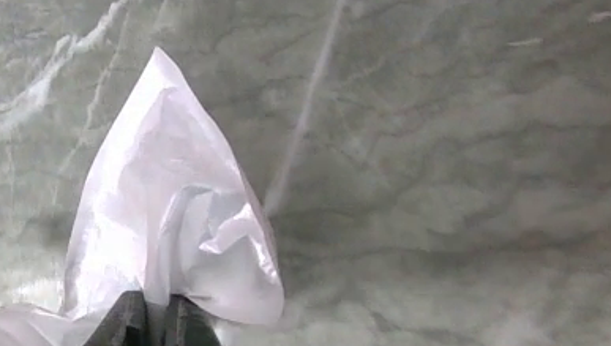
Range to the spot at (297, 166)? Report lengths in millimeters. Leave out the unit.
160
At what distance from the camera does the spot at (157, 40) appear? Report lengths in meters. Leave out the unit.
0.149
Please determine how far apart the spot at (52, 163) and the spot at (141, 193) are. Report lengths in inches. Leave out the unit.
0.9
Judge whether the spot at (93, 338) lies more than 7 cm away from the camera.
Yes.
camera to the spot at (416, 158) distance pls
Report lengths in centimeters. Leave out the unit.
16.3
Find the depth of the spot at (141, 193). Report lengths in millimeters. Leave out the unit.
150
